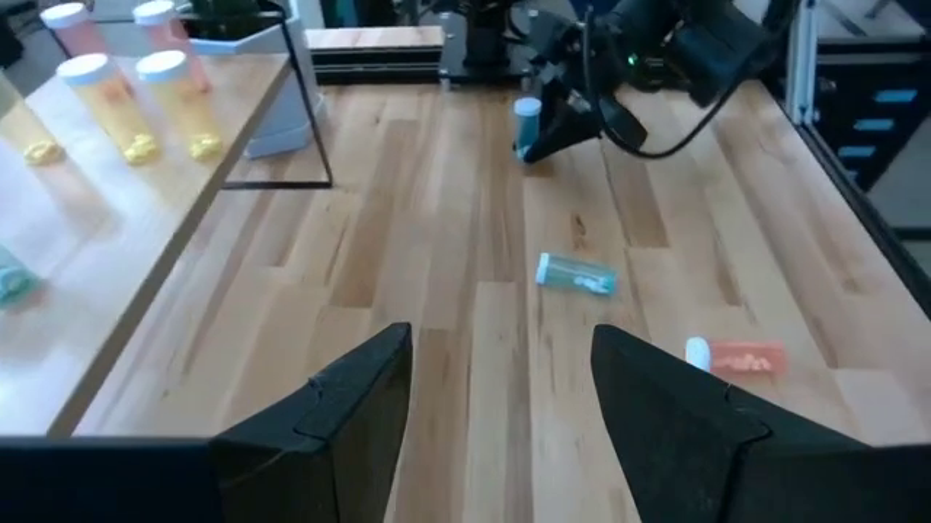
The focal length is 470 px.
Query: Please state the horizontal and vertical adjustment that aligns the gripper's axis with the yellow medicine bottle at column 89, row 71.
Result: left: 22.7 cm, up: 6.9 cm
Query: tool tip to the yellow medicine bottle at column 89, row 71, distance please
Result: 30.4 cm
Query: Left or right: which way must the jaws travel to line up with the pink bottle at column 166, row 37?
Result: left
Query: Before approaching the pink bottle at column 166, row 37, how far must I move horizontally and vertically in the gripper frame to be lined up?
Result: left: 22.4 cm, up: 9.5 cm
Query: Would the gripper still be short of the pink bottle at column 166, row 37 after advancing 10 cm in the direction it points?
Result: yes
